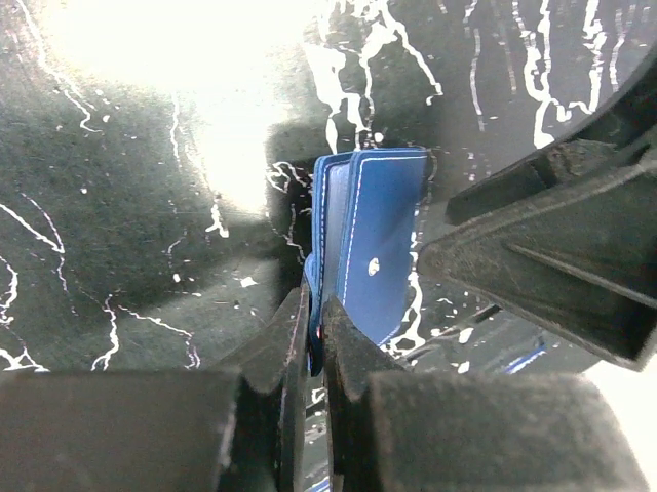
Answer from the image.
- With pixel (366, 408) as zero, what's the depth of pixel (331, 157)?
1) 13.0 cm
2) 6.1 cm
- 1)
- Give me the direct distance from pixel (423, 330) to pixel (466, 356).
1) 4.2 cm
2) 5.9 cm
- 2)
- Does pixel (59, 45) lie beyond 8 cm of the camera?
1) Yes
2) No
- 1)
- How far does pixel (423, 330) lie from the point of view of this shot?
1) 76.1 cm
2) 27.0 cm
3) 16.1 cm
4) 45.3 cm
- 2)
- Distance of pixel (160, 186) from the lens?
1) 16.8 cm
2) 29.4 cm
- 1)
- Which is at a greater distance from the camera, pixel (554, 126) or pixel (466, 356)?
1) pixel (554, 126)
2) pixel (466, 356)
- 2)
